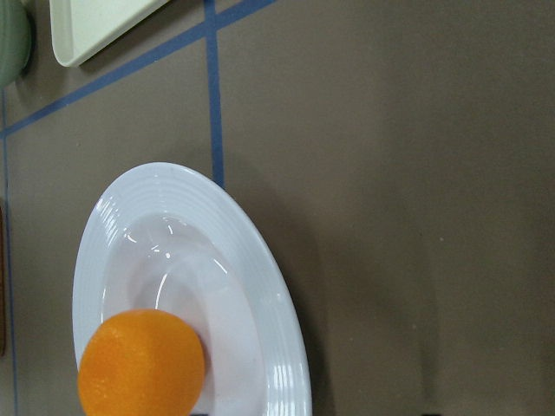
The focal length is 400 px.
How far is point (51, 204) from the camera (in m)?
0.418
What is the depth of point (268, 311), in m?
0.184
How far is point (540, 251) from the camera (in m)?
0.143
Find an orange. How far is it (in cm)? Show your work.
Position in the image: (141, 367)
Edges: (81, 362), (204, 362)
Size in pixels = 204 - 81 = 123 px
True size ≈ 6.9 cm
Distance = focal length * true size / size in pixels = 400 * 6.9 / 123 = 22.4 cm
